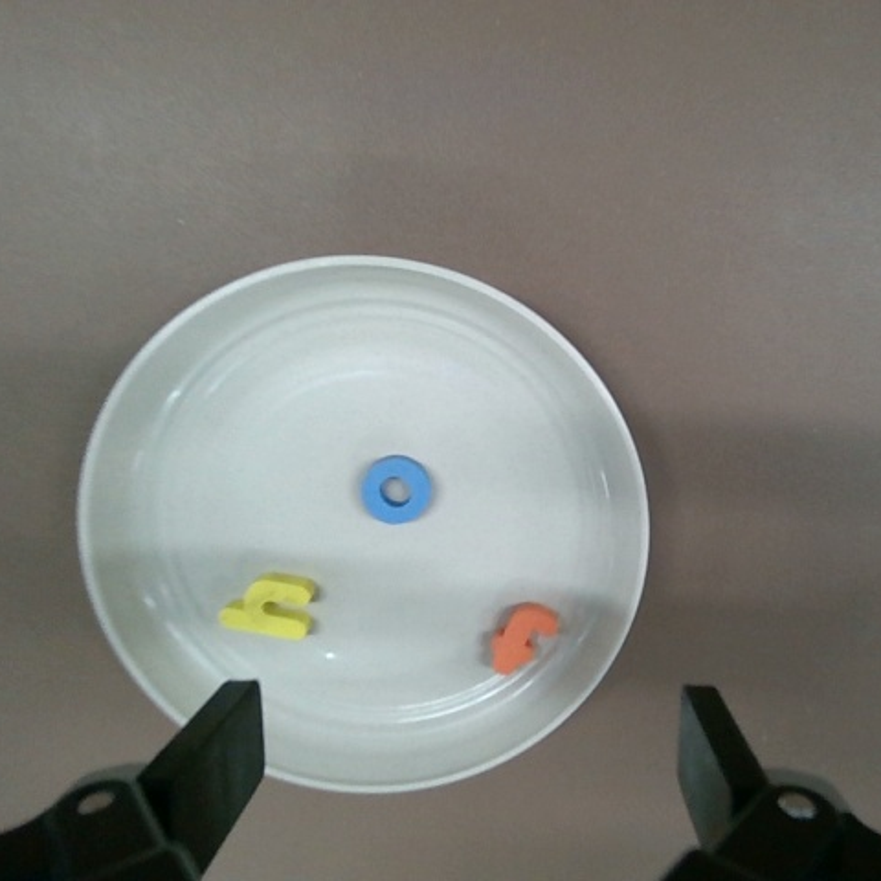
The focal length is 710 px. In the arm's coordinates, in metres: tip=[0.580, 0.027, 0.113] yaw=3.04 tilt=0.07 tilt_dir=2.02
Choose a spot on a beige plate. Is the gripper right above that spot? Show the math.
Beige plate: pixel (153, 366)
Spot straight below the gripper: (483, 549)
Gap right in the picture ≈ -0.108 m
Gap up in the picture ≈ 0.073 m
Picture right, in the arm's axes = (cos(yaw), sin(yaw)) = (cos(3.04), sin(3.04)) = (-0.995, 0.101)
Picture up, in the arm's axes = (-sin(yaw), cos(yaw)) = (-0.101, -0.995)
Move = gap right × picture right + gap up × picture up = -0.108 × (-0.995, 0.101) + 0.073 × (-0.101, -0.995) = (0.100, -0.084) m
Goal = tip + move = (0.580, 0.027) + (0.100, -0.084) = (0.680, -0.057) m
Distance to move = √(0.100² + (-0.084)²) = 0.131 m
Lined up (within 0.02 m)? 0.131 ≥ 0.02, so no
